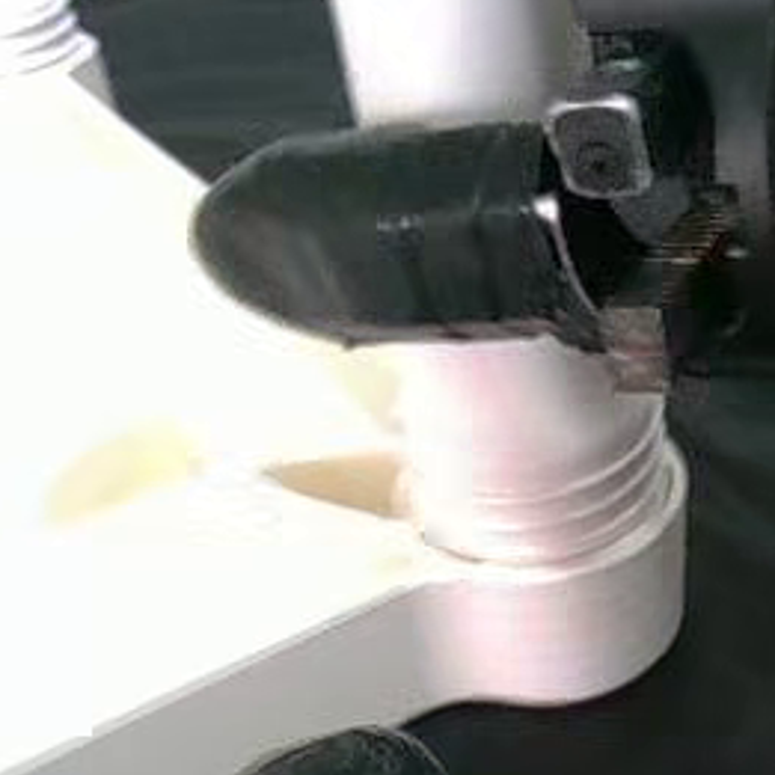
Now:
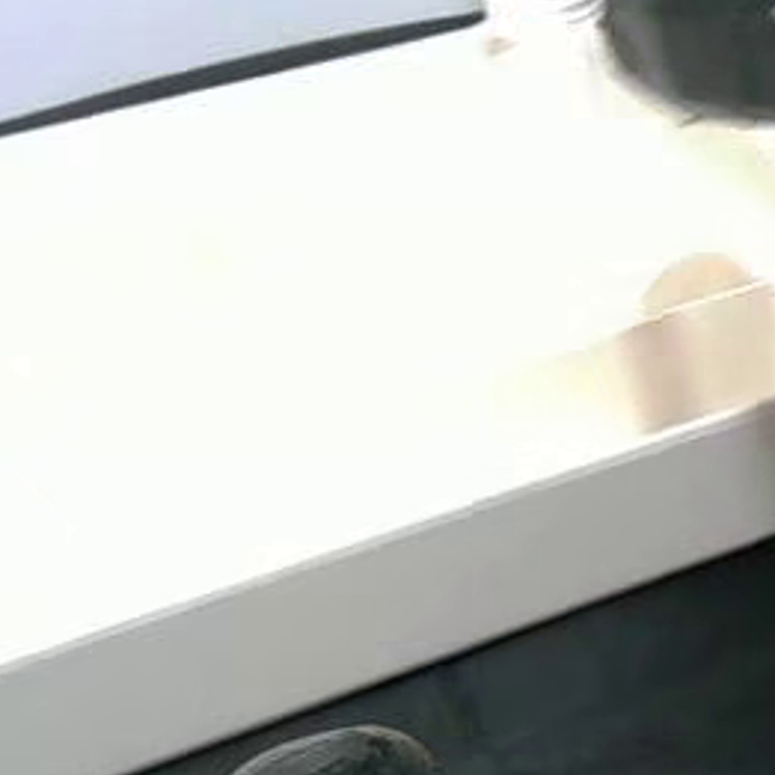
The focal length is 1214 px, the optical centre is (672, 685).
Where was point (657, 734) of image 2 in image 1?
out of view
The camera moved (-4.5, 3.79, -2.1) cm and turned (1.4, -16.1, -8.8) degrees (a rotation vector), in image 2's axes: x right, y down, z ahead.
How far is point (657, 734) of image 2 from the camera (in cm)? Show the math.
In image 1: out of view, so can't triangulate
Depth by eye ≈ 22.6 cm
